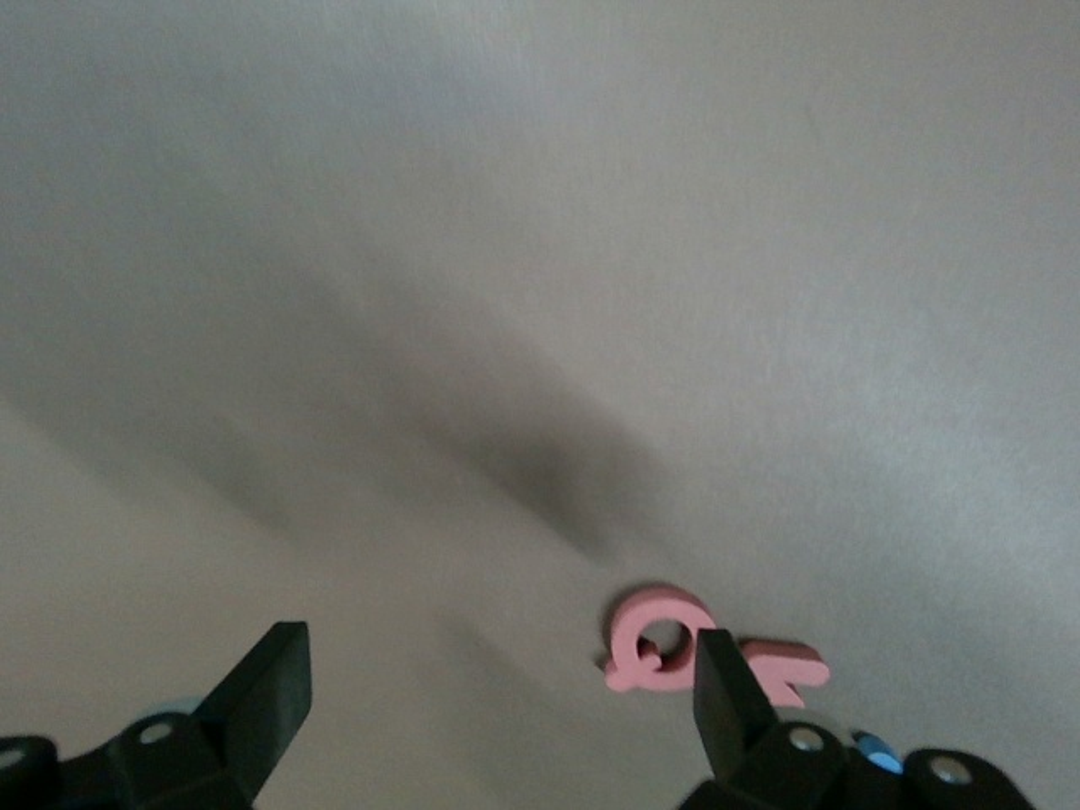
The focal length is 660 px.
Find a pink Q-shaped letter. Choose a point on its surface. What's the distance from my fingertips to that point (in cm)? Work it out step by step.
Where the fingertips would meet: pixel (504, 659), depth ≈ 16.4 cm
Pink Q-shaped letter: pixel (635, 667), depth ≈ 20.2 cm
Forward = object depth - fingertip depth = 20.2 - 16.4 = 3.8 cm
Right of the fingertips ≈ 3.8 cm
Down from the fingertips ≈ 1.7 cm
Total distance = √(forward² + right² + down²) = √(3.8² + 3.8² + 1.7²) = 5.6 cm
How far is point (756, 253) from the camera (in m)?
0.18
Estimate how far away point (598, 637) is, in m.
0.21
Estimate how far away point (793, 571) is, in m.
0.20
